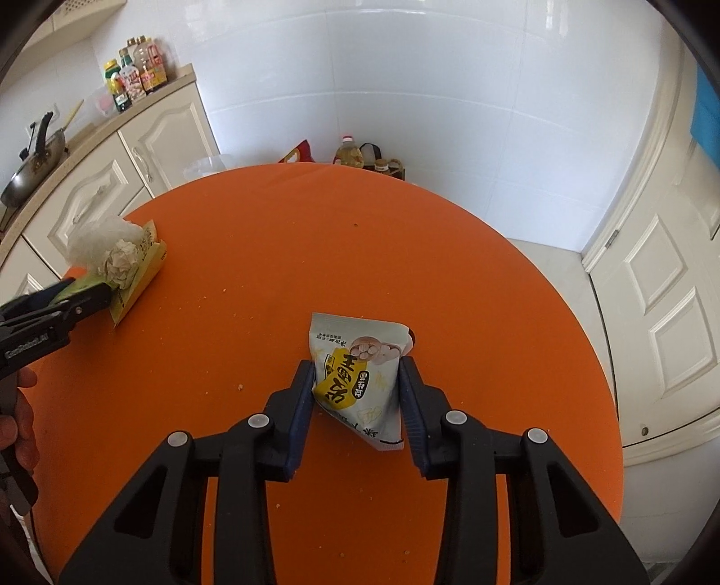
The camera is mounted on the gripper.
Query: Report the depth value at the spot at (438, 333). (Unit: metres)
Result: around 0.141 m
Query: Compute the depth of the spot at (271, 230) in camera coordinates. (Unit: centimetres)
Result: around 19.3 cm
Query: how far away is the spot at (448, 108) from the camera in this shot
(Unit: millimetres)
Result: around 742 mm
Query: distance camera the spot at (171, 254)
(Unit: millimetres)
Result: around 191 mm
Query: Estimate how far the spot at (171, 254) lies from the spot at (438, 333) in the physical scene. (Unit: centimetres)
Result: around 20.7 cm
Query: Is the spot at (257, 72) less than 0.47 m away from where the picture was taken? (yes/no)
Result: no
